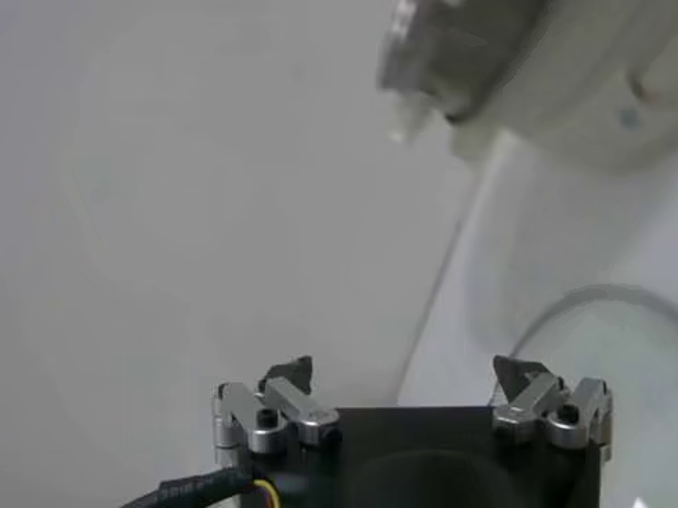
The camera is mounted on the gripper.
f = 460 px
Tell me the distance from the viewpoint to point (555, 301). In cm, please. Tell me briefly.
Point (555, 301) has a depth from the camera of 41 cm.
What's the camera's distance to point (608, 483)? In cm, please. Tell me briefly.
From the lens, point (608, 483) is about 29 cm away.
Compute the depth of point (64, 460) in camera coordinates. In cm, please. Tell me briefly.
In camera coordinates, point (64, 460) has a depth of 82 cm.
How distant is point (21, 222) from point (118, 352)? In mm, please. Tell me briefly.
The segment joining point (118, 352) and point (21, 222) has a length of 244 mm.
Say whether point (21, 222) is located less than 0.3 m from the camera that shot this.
no
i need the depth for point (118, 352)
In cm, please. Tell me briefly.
Looking through the camera, point (118, 352) is about 77 cm away.
